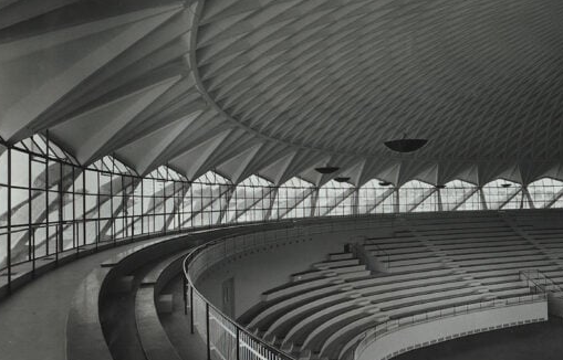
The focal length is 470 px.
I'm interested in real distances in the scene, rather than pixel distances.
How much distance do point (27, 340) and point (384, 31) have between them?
16.8 m

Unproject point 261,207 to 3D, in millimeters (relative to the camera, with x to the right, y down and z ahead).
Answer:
(-1740, 2536, 45046)

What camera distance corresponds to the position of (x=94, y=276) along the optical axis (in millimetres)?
12279

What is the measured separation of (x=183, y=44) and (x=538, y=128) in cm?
3535

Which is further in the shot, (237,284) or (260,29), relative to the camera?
(237,284)

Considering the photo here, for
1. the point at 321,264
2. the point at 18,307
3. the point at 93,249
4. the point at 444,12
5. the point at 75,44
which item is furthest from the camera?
the point at 321,264

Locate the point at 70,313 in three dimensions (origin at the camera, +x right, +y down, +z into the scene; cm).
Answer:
(-347, 222, 840)

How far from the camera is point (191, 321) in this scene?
10129 mm

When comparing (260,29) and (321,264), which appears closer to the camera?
(260,29)

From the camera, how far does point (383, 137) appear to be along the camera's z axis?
37611 mm

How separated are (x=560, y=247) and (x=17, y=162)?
38.6 meters

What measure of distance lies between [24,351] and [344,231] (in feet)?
89.5

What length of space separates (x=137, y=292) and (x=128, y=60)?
687cm

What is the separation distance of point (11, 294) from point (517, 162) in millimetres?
45209

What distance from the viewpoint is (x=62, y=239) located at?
2285 centimetres

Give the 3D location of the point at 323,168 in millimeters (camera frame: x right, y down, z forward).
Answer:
(2722, -742, 29773)

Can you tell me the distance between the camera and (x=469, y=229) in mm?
39414

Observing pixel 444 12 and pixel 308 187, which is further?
pixel 308 187

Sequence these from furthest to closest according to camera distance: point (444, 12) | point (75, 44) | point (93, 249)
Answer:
1. point (93, 249)
2. point (444, 12)
3. point (75, 44)

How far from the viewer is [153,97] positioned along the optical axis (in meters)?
20.4

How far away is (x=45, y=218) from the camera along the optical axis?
70.4 ft

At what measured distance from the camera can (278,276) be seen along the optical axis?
27788 millimetres

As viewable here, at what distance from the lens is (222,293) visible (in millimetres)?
21796
